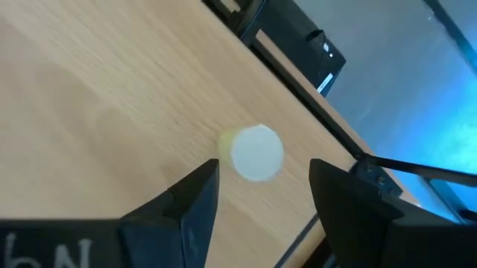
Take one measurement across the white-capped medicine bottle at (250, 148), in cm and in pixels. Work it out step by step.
Real span ≈ 2.6 cm
Endpoints: (246, 126), (257, 181)
Span in the image = √((257 − 246)² + (181 − 126)²) = 56 px
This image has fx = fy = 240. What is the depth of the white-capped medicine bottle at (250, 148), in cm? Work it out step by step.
Depth = focal length × real span ÷ span in the image = 240 × 2.6 ÷ 56 = 11.1 cm
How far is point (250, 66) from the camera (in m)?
0.173
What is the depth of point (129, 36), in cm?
15.3
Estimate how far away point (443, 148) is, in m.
1.461
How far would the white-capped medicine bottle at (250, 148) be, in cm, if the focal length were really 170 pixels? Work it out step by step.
Depth = focal length × real span ÷ span in the image = 170 × 2.6 ÷ 56 = 7.9 cm
